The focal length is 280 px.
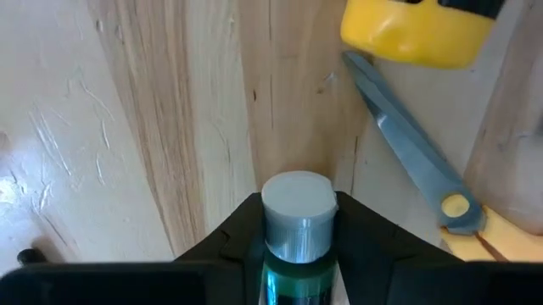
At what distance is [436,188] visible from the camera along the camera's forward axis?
11.0 cm

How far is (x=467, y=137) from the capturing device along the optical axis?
0.10 meters

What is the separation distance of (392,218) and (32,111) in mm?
149

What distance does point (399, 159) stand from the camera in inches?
4.10

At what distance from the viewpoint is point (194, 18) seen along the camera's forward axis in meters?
0.08

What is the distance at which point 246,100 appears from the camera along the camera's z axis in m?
0.10

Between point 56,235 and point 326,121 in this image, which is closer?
point 326,121

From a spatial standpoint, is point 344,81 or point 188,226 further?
point 188,226

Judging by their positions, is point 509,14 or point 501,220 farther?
point 501,220

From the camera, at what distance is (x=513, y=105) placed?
99mm

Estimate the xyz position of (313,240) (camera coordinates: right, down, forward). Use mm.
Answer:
(12, 27, 87)

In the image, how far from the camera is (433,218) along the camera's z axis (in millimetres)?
124

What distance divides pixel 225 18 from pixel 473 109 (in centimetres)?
9.2

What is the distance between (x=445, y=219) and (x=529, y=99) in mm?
55

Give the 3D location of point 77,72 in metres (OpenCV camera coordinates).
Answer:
(-0.064, -0.027, 0.089)

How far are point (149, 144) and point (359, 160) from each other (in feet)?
0.27

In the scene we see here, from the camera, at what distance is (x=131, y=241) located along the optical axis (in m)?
0.13

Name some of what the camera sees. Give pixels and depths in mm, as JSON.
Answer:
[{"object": "green paint bottle", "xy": [296, 254], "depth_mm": 88}]
